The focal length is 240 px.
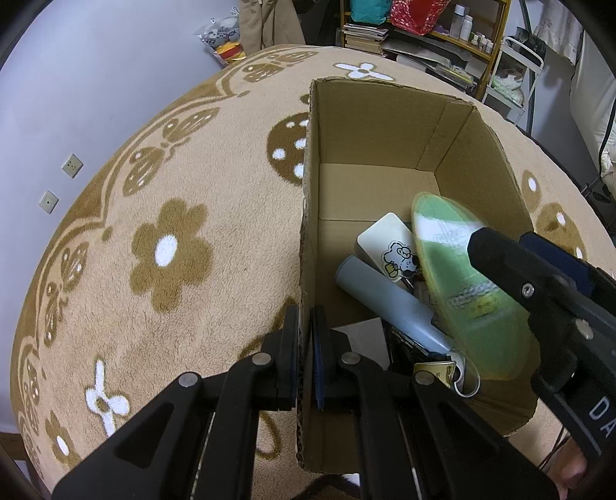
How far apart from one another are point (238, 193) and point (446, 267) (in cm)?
20.4

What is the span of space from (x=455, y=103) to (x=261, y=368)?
0.732 ft

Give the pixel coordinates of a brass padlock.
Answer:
(435,371)

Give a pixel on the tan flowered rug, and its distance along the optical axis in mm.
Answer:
[169, 246], 222 mm

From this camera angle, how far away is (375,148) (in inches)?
8.31

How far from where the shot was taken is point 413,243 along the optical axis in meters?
0.18

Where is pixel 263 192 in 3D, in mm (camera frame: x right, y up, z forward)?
(-42, 60, 235)

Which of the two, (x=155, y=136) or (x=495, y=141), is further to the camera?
(x=155, y=136)

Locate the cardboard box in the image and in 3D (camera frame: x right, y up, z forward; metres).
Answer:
(385,127), at (0.072, 0.111, 0.183)

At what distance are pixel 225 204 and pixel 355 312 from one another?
16.4cm

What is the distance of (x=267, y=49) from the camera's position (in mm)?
440

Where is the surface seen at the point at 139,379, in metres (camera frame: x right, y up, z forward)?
(-0.164, -0.128, 0.169)

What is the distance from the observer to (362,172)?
0.23 m

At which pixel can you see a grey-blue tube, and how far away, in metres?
[389, 304], 0.160 metres

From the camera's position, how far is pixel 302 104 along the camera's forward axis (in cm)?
28.8

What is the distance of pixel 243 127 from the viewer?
281 mm

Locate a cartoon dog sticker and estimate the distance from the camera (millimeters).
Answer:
(399, 257), 179 millimeters

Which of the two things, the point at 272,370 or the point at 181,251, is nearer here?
the point at 272,370

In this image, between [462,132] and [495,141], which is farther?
[462,132]

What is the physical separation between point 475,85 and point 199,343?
1248 mm

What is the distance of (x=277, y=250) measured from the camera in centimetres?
21.1

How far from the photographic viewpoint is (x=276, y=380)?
2.83 inches
